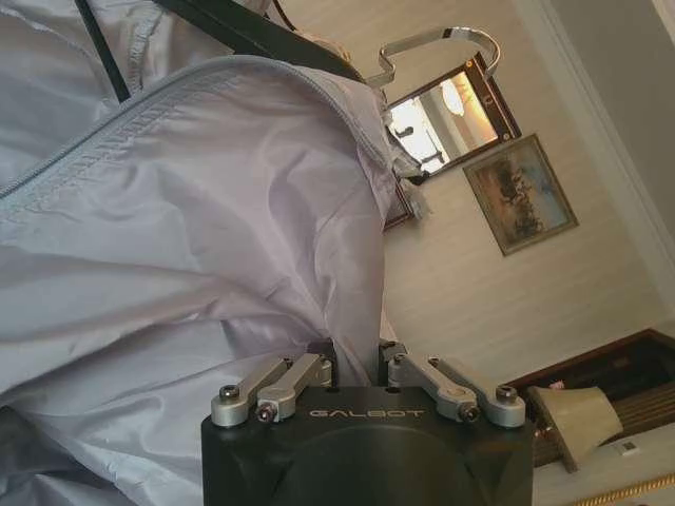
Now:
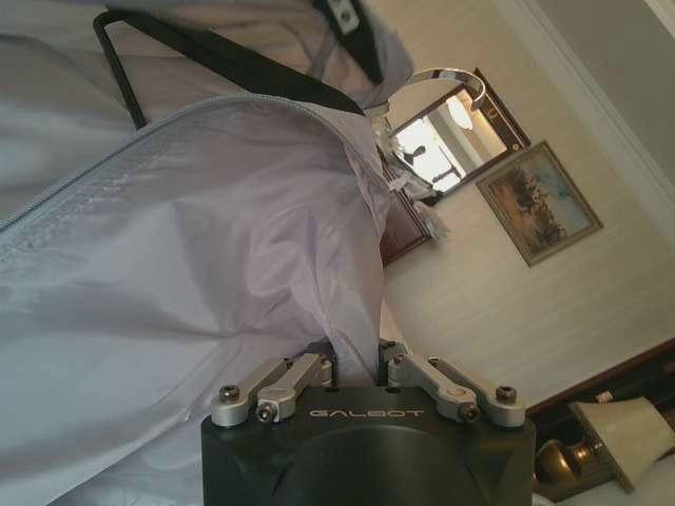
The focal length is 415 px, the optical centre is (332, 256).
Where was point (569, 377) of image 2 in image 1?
[527, 365]
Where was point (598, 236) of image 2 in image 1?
[573, 233]
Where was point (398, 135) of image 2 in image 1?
[392, 110]
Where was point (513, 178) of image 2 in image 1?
[499, 168]
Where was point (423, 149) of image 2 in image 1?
[411, 130]
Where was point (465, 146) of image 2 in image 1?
[453, 131]
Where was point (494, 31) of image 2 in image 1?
[500, 15]
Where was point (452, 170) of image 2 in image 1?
[438, 154]
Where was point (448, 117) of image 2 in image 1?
[440, 101]
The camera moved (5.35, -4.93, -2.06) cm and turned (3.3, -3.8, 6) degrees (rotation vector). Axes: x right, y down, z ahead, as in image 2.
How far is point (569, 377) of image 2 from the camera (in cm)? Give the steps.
Same point in image 1: (527, 365)
Lens distortion: small
Corrected for the turn = (527, 365) rotated by (-3.3, 3.8, -6) degrees = (578, 372)
Shift in x = 578 - 569 = 9 px, too small to triangulate
Estimated depth ≈ 325.7 cm
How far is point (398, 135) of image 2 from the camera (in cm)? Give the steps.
Same point in image 1: (392, 110)
Lens distortion: small
Corrected for the turn = (392, 110) rotated by (-3.3, 3.8, -6) degrees = (405, 128)
Shift in x = 405 - 398 = 7 px, too small to triangulate
Estimated depth ≈ 350.1 cm
